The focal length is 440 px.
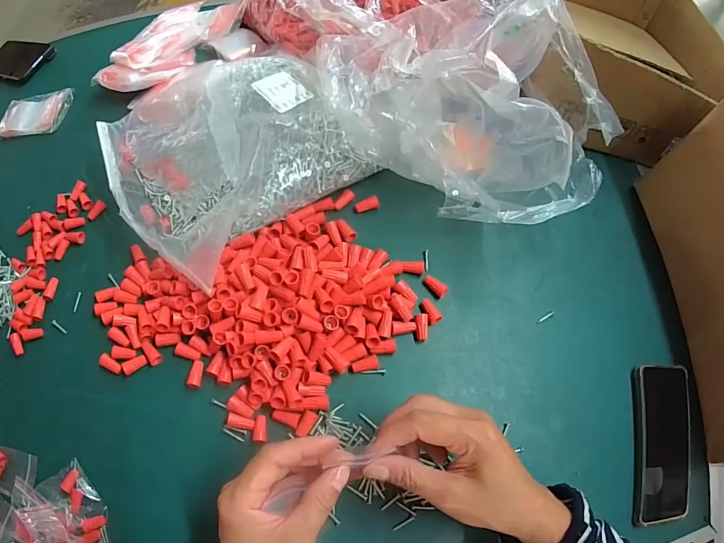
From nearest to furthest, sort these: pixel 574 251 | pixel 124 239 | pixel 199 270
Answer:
pixel 199 270 < pixel 124 239 < pixel 574 251

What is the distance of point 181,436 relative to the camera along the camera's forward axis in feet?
1.055

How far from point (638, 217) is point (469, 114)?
0.279m

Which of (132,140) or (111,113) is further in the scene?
(111,113)

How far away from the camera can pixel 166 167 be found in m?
0.413

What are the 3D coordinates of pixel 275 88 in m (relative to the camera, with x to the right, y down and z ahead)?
(-0.078, -0.176, 0.390)

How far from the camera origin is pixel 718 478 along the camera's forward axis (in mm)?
343

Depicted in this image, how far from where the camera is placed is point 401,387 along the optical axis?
0.360 meters

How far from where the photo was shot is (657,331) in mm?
407

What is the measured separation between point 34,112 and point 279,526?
1.905 ft

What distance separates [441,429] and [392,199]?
0.244m

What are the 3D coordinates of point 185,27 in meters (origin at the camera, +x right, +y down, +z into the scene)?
(-0.211, -0.318, 0.466)

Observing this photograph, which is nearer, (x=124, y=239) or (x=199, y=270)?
(x=199, y=270)

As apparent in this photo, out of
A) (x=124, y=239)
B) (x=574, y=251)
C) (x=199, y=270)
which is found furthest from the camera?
(x=574, y=251)

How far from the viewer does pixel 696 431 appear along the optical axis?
0.356m

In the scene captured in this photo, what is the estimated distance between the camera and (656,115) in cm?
41.8

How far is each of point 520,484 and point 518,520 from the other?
0.078ft

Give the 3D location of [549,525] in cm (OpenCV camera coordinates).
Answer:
(13.0, 16.3, 23.9)

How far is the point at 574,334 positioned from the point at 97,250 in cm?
47.8

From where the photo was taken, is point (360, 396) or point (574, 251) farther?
point (574, 251)

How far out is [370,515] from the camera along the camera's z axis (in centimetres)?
31.4

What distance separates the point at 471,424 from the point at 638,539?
0.884 feet

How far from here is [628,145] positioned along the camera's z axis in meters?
0.469
